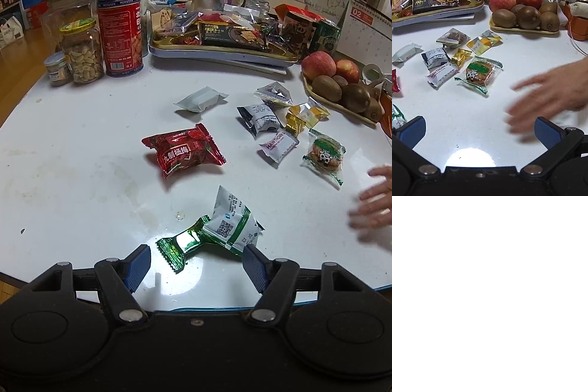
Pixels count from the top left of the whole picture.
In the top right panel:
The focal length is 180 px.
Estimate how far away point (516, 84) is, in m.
0.332
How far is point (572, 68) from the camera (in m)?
0.235
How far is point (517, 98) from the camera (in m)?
0.312
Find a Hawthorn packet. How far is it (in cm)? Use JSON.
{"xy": [441, 74], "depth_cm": 34.7}
